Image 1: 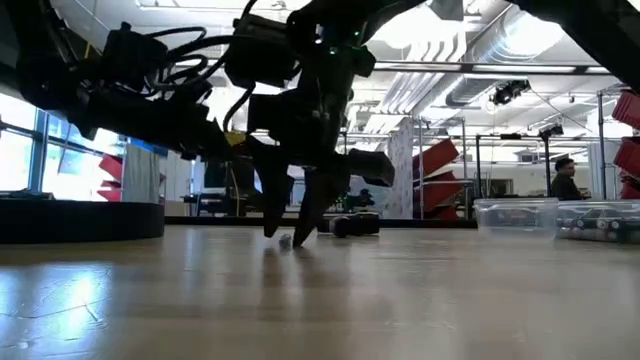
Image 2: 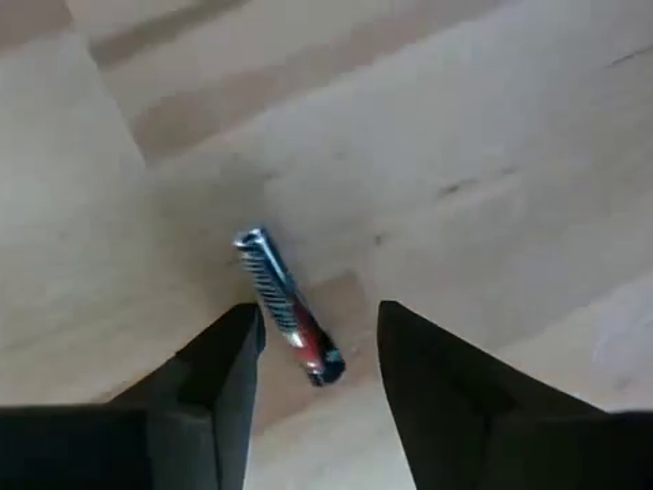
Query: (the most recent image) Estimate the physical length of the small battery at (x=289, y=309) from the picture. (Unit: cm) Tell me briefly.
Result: Roughly 4.4 centimetres at its longest.
